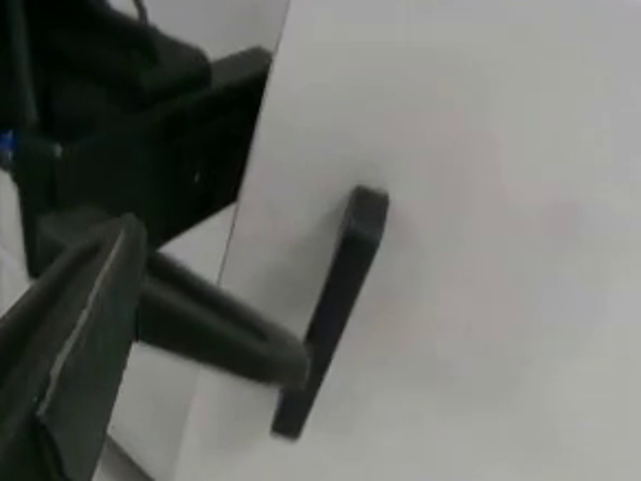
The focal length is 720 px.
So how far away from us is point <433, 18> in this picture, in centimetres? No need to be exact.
19
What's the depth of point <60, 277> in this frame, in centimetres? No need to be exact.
11
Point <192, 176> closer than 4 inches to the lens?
No
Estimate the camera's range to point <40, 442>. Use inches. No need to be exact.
3
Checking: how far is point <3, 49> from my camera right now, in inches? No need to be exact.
8
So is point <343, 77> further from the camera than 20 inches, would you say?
No
